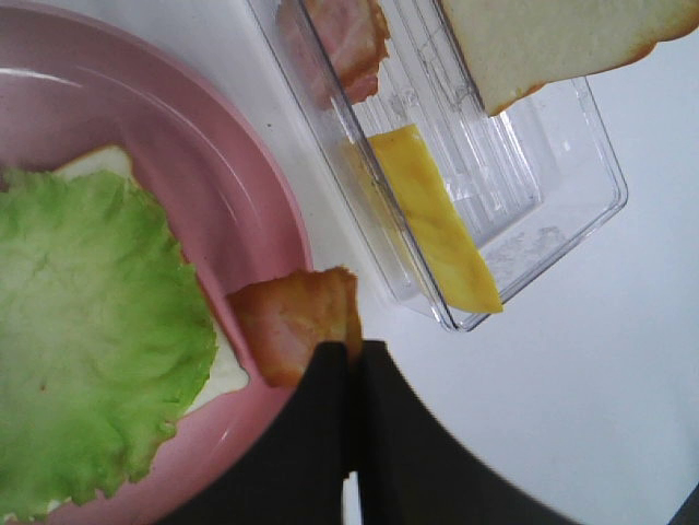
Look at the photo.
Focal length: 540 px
[request] I want to know how far the spot at x=165, y=470 is from the camera. Answer in cm. Roughly is fine. Number only.
[reply] 22
[request] How far is the lettuce seen at x=99, y=340 away from the spot at x=398, y=248, in cm? Roughly is fine. Number only.
[reply] 13
[request] Depth to the lettuce seen at x=99, y=340, please. Answer in cm. Roughly is fine. Number only.
[reply] 19
[request] What depth would a depth sensor at the camera report for the spot at x=496, y=234, in cm? Roughly is fine. Number only.
[reply] 31
